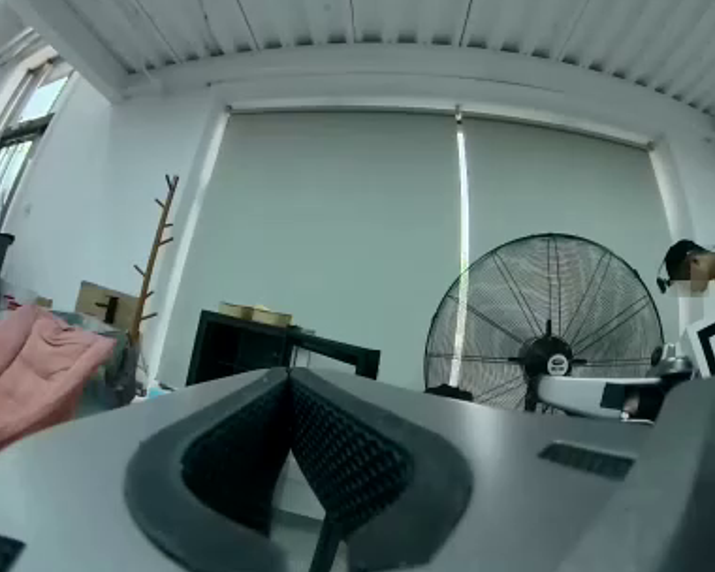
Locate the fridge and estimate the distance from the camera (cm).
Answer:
[238,347], 101.0 cm

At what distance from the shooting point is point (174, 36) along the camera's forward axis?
1.265 m

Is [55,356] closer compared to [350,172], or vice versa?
[55,356]

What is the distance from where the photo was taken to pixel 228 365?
1.045m

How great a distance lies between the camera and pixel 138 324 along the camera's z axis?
1.092 metres

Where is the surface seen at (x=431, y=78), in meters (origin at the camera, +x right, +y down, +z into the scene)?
(0.544, -1.293, 1.538)

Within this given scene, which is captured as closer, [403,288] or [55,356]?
[55,356]

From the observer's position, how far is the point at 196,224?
1.652 metres

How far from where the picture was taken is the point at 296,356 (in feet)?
2.793

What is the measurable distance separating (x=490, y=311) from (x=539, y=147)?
1.530 m

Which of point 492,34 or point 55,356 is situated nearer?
point 55,356

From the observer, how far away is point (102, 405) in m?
0.979

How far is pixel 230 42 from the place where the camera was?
4.623ft

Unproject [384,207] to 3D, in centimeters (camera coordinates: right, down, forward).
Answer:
(17.1, -45.7, 165.7)

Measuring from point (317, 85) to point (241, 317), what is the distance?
5.323 ft

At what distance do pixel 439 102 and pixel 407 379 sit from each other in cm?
171.8

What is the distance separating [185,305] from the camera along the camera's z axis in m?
1.589

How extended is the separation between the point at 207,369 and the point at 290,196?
3.770 feet
